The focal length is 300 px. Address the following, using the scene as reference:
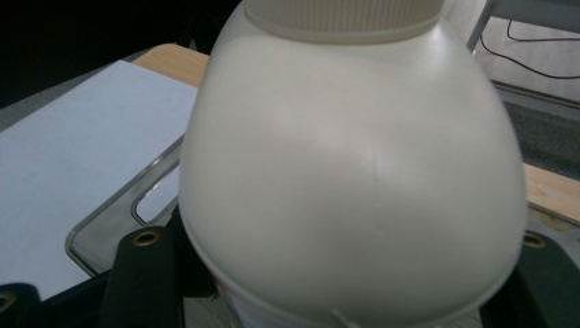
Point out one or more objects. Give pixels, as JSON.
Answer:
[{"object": "clear box", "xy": [116, 219]}]

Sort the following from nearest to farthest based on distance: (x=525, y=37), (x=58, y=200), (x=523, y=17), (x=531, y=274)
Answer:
(x=531, y=274) → (x=58, y=200) → (x=523, y=17) → (x=525, y=37)

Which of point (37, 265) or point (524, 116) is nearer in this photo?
point (37, 265)

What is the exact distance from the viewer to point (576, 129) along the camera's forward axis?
117.5 centimetres

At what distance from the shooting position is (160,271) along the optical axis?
0.209 feet

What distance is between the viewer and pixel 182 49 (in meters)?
0.455

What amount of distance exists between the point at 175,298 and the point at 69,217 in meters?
0.256

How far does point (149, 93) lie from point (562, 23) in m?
1.554

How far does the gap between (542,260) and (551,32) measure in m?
2.205

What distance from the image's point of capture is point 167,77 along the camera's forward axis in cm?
38.0

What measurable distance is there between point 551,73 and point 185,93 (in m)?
1.757

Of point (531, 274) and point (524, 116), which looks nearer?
point (531, 274)

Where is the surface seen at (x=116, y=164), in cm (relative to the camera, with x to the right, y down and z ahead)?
(-16.7, 0.0, 28.8)

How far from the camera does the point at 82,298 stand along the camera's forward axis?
0.227 ft

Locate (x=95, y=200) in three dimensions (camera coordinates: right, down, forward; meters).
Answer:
(-0.172, 0.032, 0.262)

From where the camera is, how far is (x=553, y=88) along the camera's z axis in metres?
1.328

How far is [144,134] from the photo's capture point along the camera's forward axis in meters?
0.313

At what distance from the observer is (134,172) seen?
0.282 m
